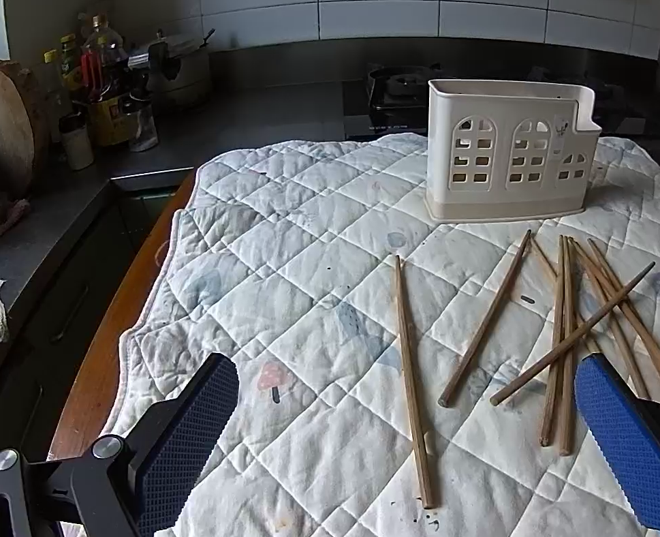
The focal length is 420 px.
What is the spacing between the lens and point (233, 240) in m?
0.458

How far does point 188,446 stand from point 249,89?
1.147m

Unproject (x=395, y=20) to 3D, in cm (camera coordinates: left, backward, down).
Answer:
(-15.6, -99.5, -67.4)

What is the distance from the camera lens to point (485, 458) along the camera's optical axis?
0.760 ft

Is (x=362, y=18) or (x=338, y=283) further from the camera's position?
(x=362, y=18)

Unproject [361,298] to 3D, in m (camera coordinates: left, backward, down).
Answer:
(-0.027, -0.362, 0.026)

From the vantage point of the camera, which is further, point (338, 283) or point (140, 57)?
point (140, 57)

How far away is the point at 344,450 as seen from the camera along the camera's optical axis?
9.88 inches

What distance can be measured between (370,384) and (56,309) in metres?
0.506

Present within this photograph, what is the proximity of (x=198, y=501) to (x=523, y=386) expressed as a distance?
0.234m

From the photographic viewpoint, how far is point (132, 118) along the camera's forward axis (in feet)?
2.480

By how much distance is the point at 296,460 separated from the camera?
0.818ft

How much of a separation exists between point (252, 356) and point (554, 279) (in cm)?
27.4

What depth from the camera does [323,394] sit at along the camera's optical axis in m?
0.290

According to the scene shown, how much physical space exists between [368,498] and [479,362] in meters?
0.132

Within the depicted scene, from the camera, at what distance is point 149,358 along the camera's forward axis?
31.4 cm

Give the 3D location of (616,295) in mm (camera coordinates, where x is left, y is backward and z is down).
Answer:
(-244, -300, 27)

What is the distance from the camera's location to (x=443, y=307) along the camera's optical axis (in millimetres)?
343

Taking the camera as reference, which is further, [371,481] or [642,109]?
[642,109]

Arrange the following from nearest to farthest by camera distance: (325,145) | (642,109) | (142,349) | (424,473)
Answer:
(424,473)
(142,349)
(325,145)
(642,109)

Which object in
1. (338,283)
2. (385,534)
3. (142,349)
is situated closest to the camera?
(385,534)

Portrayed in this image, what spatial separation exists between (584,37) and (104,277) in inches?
55.24

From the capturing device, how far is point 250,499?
0.229 metres
